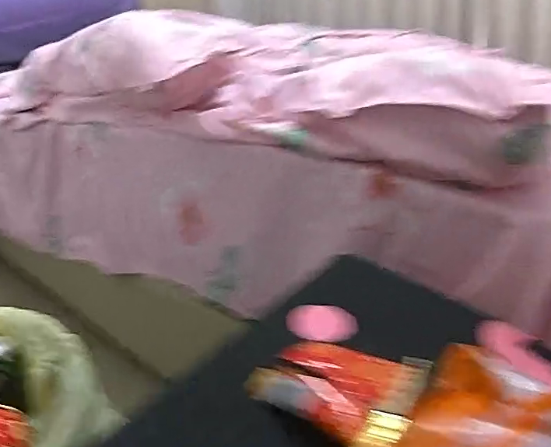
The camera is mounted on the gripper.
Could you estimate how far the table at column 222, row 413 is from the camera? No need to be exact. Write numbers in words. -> twenty-six centimetres
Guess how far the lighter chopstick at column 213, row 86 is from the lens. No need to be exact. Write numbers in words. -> lighter chopstick not found
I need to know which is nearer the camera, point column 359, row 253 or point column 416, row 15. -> point column 359, row 253
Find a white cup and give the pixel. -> white cup not visible
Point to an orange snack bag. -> column 495, row 444
